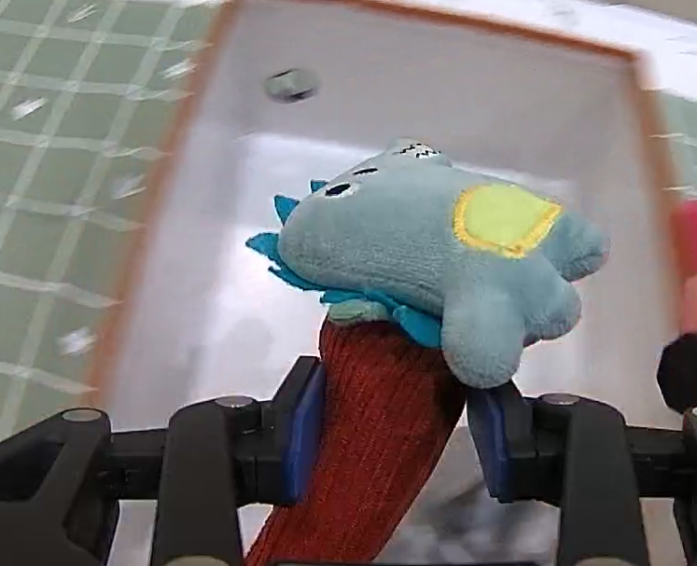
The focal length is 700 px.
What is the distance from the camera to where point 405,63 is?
345 mm

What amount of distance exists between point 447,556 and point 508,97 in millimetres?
233

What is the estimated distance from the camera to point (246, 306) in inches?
13.89

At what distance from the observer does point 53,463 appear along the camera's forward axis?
0.089 m

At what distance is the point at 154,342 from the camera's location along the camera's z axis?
291 mm

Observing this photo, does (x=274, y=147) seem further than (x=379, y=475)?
Yes

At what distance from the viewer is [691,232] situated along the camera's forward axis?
0.851ft

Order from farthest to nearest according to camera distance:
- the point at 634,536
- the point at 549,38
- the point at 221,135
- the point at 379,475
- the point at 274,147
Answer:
the point at 274,147, the point at 221,135, the point at 549,38, the point at 379,475, the point at 634,536

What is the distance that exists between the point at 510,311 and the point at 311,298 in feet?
0.805

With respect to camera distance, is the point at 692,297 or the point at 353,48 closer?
the point at 692,297

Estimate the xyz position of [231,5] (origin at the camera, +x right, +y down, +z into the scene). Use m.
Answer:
(-0.058, -0.132, 0.313)

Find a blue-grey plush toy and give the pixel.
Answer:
(439, 261)

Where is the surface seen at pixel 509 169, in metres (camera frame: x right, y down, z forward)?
(0.096, -0.067, 0.405)

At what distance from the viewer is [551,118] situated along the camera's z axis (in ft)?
1.193

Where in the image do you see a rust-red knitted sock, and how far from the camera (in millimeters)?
(378, 457), 128 millimeters

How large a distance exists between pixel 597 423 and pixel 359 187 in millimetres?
72

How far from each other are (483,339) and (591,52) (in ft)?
0.844

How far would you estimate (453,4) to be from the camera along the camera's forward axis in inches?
19.60

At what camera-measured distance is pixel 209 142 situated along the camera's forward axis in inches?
13.37
